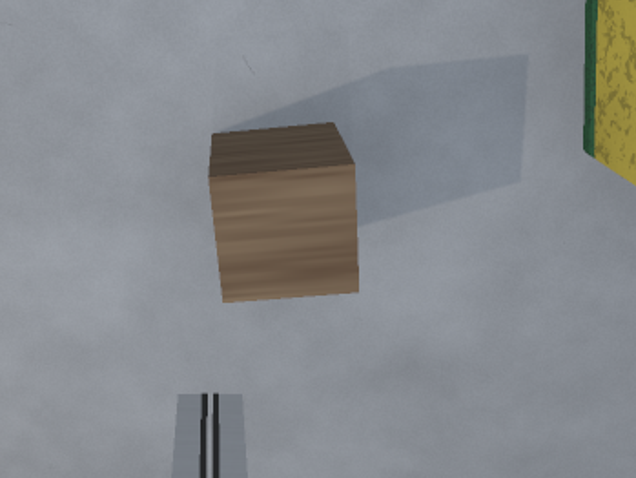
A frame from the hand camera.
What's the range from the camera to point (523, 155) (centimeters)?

22.7 centimetres

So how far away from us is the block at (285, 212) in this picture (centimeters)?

18.3 centimetres

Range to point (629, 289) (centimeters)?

25.5 centimetres

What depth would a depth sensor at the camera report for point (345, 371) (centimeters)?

25.8 centimetres

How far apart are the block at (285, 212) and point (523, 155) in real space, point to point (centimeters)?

8.9 centimetres

